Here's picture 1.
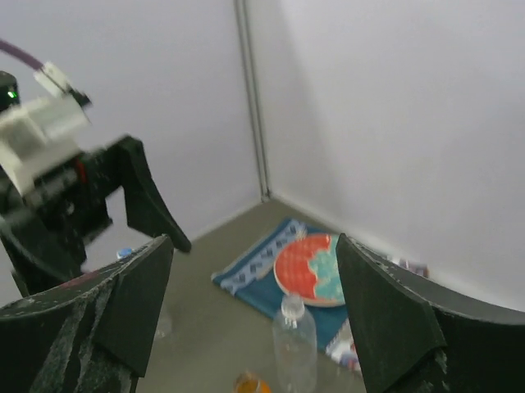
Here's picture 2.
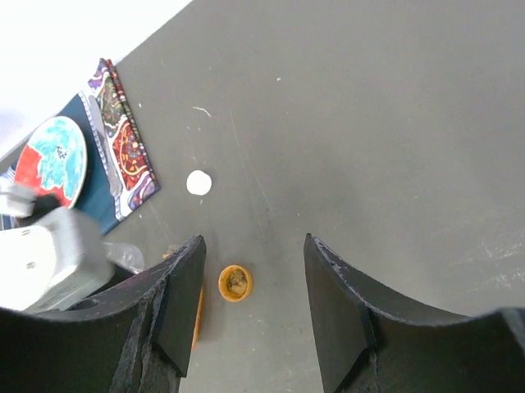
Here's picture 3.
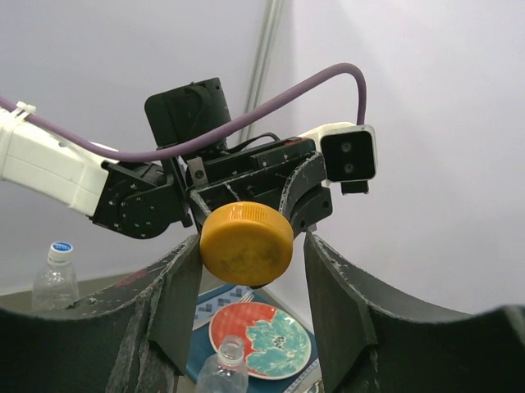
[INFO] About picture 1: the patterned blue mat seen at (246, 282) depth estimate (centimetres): 74
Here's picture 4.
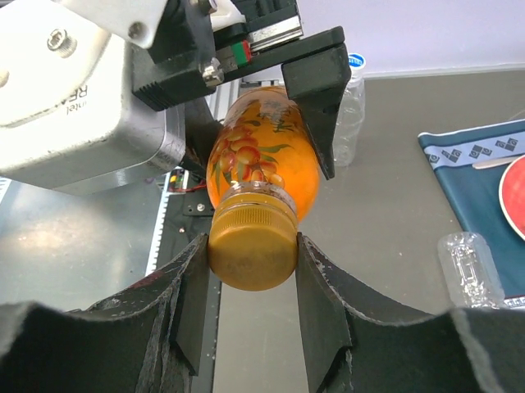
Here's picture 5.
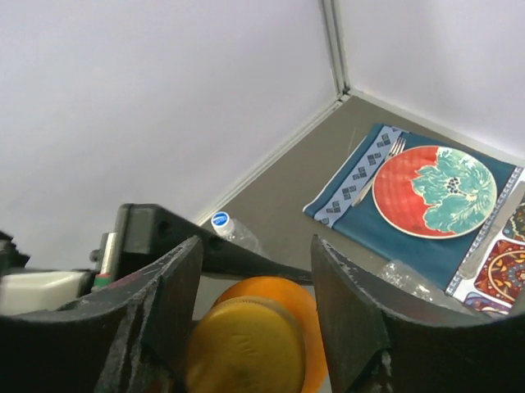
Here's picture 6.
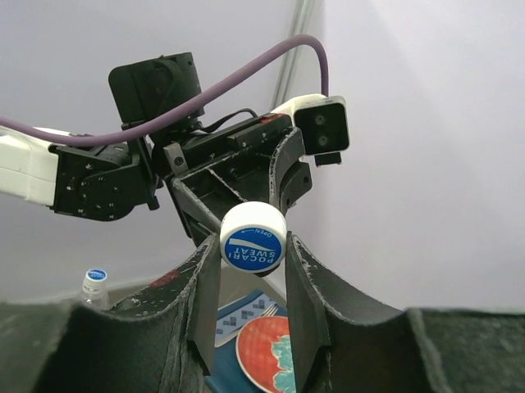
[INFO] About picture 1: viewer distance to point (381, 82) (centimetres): 64
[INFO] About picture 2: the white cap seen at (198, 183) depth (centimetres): 42
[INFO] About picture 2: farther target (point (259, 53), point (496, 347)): point (259, 53)
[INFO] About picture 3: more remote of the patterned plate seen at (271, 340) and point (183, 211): patterned plate seen at (271, 340)
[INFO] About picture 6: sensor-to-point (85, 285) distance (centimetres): 47
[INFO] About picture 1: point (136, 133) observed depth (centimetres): 77
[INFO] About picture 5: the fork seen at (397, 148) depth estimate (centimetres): 72
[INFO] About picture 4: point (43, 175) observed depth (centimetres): 8
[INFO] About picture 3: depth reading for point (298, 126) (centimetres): 84
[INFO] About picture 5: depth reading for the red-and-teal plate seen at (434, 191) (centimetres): 64
